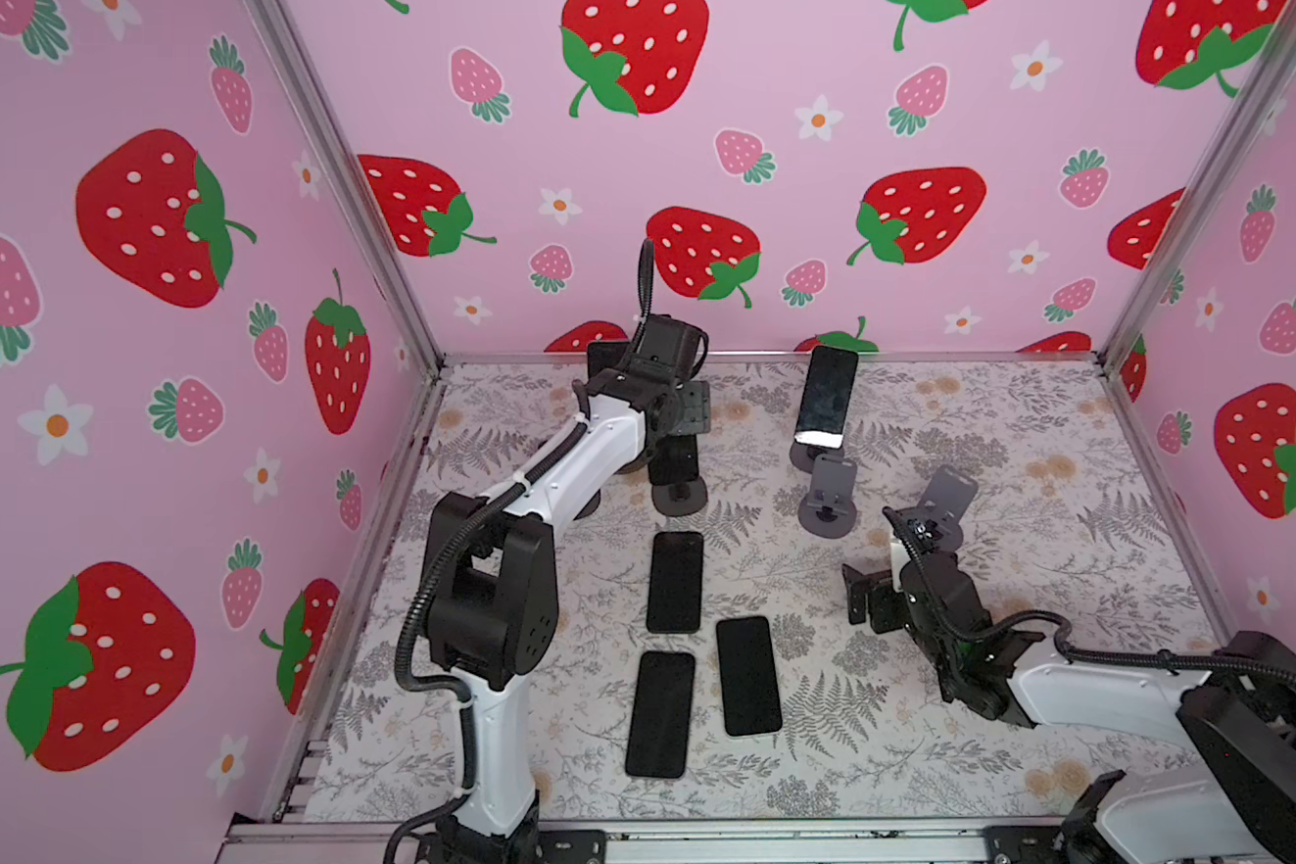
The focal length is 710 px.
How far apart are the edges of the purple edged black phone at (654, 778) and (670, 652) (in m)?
0.143
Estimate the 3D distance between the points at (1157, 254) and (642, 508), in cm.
88.4
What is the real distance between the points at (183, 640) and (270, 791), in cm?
24.6
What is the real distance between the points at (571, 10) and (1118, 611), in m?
1.024
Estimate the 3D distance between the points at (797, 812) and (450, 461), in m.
0.703
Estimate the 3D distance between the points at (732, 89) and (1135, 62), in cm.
51.0
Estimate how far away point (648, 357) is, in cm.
75.7
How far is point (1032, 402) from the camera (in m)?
1.180
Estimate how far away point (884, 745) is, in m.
0.835
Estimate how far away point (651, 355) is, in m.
0.756
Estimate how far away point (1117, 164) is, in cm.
100.5
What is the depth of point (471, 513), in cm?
53.2
